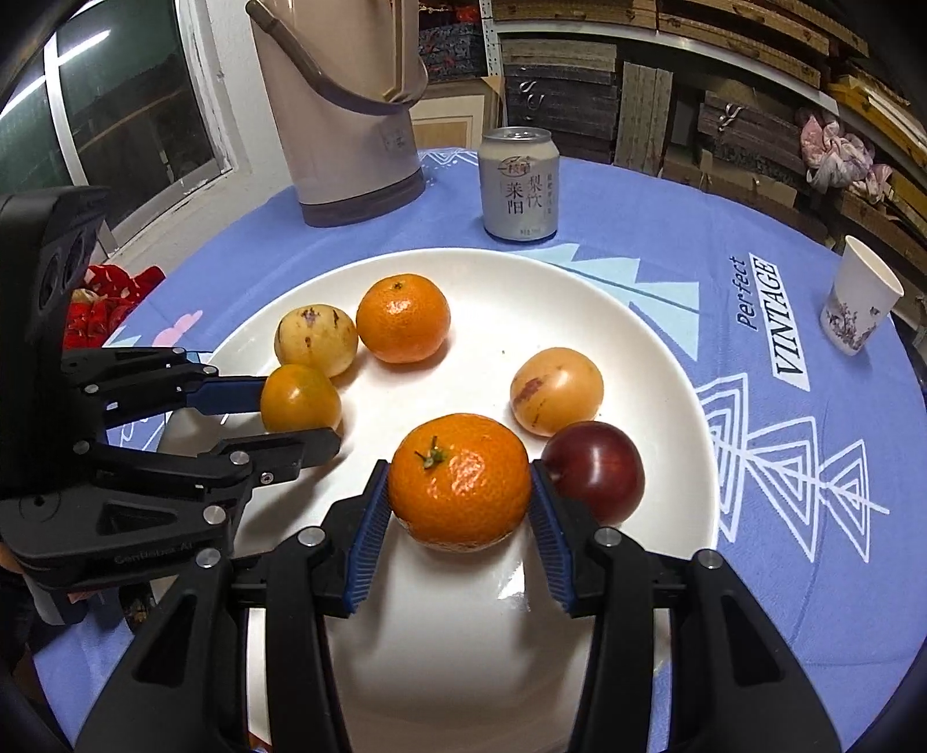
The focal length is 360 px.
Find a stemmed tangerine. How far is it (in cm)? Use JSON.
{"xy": [457, 477], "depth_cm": 9.7}
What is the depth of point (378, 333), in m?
0.167
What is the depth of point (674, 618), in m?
0.059
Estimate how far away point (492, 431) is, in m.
0.108
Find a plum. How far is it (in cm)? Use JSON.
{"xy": [602, 470], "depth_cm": 10.5}
